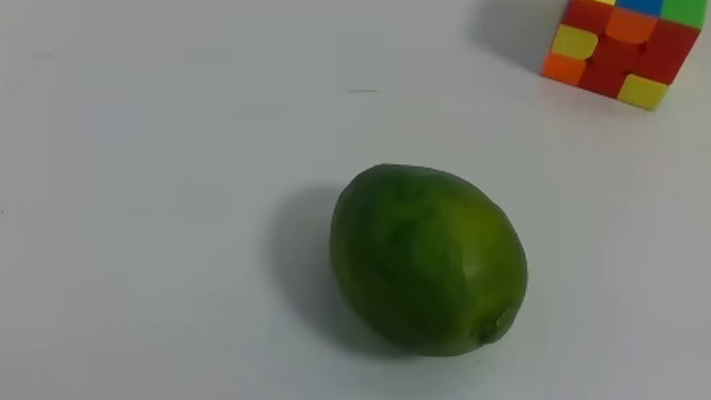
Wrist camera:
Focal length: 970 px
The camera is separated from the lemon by twenty-five centimetres.
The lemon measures five centimetres across.
